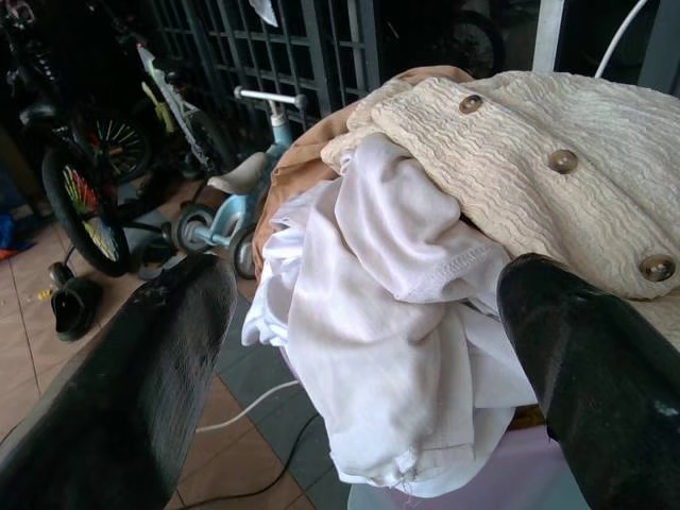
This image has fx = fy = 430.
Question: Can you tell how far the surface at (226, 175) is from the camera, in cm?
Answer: The surface at (226, 175) sits about 117.8 centimeters away.

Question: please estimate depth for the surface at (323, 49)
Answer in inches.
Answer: Estimated at 44.0 inches.

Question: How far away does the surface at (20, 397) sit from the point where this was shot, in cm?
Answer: 101.3 centimeters.

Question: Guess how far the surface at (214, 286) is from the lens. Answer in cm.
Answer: It's 9.0 centimeters away.

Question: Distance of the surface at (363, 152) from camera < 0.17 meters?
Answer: No

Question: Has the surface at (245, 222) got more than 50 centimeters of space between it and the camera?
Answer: Yes

